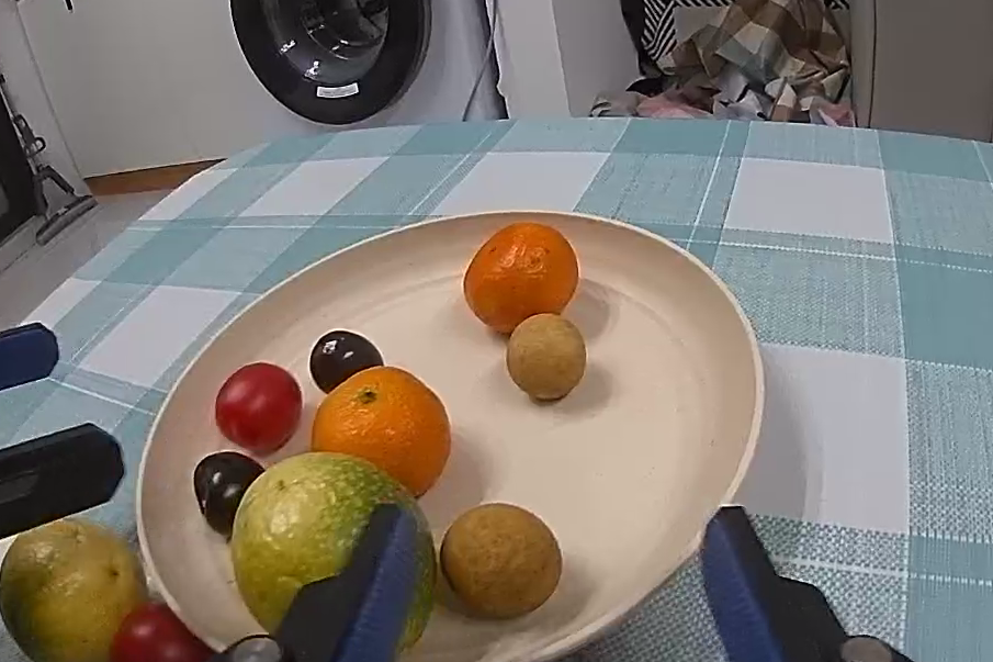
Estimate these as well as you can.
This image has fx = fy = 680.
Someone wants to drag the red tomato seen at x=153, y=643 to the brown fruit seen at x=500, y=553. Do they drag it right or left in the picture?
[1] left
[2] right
2
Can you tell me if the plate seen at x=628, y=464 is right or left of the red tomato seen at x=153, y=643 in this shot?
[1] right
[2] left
1
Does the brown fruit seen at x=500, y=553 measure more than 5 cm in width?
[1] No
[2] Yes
1
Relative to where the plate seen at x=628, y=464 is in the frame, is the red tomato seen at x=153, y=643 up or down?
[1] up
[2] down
2
